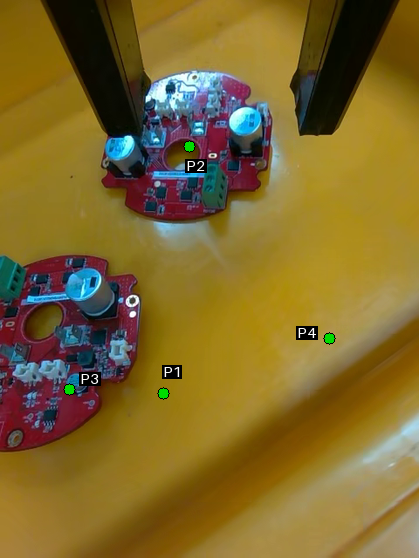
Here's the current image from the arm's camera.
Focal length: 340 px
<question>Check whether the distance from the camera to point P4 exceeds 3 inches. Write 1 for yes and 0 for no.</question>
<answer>1</answer>
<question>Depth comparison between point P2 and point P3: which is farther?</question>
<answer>Point P2.</answer>
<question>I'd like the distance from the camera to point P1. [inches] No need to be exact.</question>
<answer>About 6 inches.</answer>
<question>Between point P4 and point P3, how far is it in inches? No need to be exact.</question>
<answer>About 4 inches, straight-line.</answer>
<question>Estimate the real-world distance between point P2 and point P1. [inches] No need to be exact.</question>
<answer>The distance is about 5 inches.</answer>
